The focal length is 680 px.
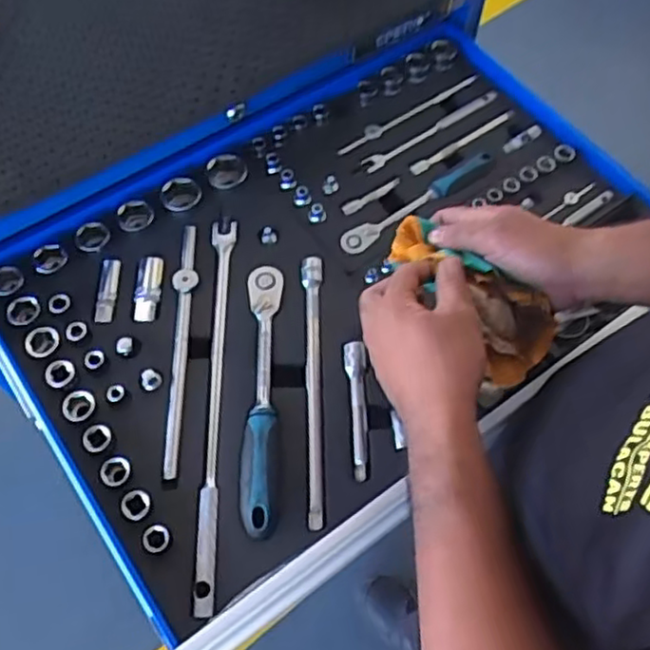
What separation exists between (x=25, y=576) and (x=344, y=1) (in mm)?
1429

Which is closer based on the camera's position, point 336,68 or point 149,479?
point 149,479

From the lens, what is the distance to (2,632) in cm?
150.5

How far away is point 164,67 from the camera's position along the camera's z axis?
65.8cm

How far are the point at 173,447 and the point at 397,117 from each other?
0.444 meters

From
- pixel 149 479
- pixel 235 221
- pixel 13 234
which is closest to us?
pixel 149 479

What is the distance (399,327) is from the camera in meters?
0.472

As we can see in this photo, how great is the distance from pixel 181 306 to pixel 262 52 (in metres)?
0.264

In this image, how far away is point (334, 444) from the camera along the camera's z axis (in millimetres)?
579

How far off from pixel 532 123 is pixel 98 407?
55.5cm

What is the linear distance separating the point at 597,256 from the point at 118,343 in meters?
0.397

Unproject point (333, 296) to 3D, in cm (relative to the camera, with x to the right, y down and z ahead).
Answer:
(0.8, -2.6, 64.5)

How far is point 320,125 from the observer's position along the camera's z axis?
29.58 inches

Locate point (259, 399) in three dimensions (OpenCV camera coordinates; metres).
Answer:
(-0.056, 0.064, 0.584)

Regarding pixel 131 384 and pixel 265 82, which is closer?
pixel 131 384

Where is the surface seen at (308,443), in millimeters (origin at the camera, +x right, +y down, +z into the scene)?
(-14, 99, 575)

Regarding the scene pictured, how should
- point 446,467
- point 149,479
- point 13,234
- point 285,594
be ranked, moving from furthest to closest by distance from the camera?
point 13,234 > point 149,479 > point 285,594 > point 446,467

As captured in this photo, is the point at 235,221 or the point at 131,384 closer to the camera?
the point at 131,384

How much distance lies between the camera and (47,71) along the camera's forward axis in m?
0.647

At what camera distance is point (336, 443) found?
579 mm

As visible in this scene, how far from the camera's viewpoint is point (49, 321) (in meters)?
0.600

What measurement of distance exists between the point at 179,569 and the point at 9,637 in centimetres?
125.5

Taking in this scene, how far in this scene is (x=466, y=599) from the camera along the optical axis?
1.238ft
